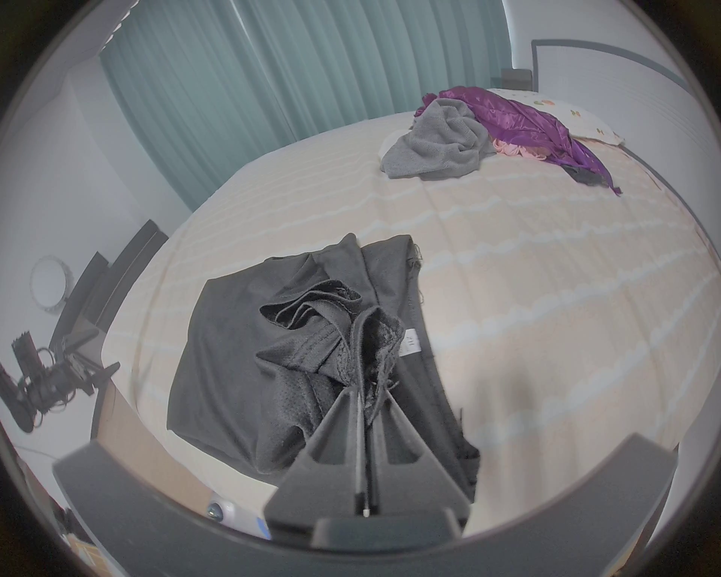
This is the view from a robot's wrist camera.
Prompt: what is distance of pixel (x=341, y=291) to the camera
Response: roughly 0.166 m

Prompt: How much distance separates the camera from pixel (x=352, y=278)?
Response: roughly 0.182 m

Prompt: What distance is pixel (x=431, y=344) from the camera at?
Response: roughly 0.145 m

